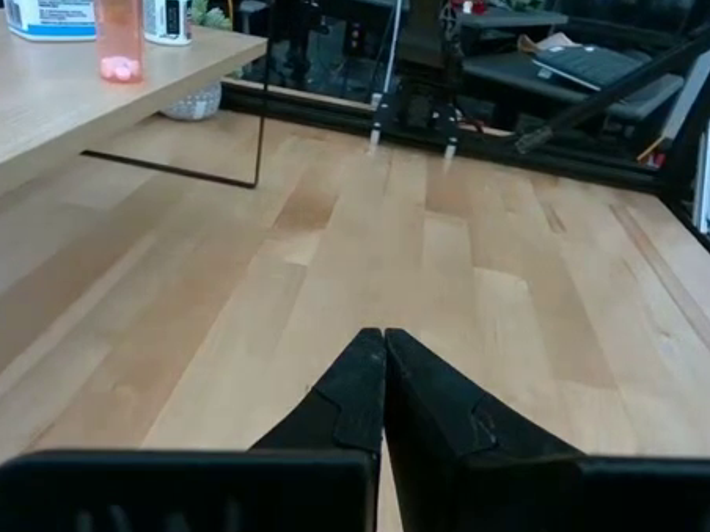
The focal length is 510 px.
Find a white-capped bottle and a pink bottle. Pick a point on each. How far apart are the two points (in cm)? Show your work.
White-capped bottle: pixel (170, 24), depth ≈ 38.8 cm
Pink bottle: pixel (118, 72), depth ≈ 29.0 cm
Offset across the image ≈ 7.5 cm
Depth offset = 38.8 - 29.0 = 9.8 cm
Distance = √(offset across the image² + depth offset²) = √(7.5² + 9.8²) = 12.3 cm
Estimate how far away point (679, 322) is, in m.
0.46
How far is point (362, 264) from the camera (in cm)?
46.4
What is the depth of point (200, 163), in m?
0.59
